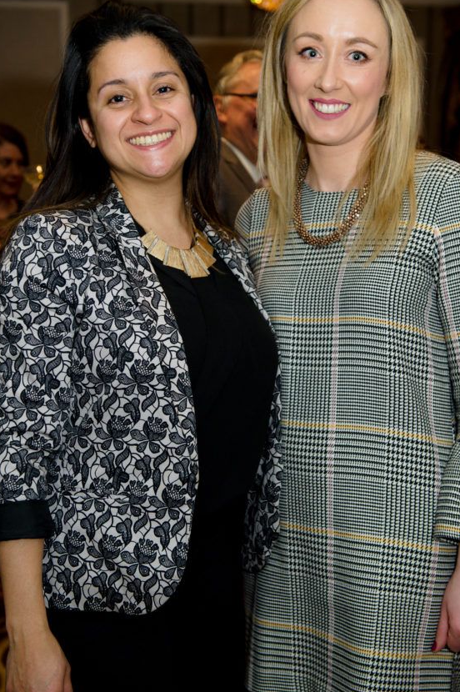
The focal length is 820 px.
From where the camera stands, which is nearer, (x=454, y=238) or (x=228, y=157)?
(x=454, y=238)

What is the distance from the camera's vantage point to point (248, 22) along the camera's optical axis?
23.9 feet

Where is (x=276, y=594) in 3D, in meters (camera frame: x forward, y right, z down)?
(1.44, 0.08, 0.44)

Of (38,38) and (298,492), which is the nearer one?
(298,492)

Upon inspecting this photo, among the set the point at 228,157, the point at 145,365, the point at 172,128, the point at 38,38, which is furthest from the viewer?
the point at 38,38

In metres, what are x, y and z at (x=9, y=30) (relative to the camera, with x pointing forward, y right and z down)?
(6.23, -1.68, -2.40)

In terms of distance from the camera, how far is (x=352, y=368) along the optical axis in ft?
4.36

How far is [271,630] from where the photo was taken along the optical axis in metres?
1.44

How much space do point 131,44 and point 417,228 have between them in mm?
578

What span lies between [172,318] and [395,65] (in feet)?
1.95

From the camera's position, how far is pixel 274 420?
141 cm

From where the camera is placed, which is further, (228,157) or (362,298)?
(228,157)

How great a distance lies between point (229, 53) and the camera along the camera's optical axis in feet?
24.2

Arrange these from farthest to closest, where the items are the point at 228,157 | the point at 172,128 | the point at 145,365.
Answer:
the point at 228,157, the point at 172,128, the point at 145,365

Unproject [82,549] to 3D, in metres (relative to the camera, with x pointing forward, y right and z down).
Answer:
(1.22, -0.22, 0.30)

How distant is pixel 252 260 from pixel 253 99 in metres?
1.75

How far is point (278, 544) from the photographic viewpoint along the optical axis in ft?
4.70

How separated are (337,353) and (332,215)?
0.84 ft

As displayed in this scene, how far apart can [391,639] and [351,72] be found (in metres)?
0.93

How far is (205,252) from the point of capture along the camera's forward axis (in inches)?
58.6

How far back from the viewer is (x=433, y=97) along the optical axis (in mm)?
7473

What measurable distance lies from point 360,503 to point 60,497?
0.47 meters

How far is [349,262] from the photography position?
1.37 m
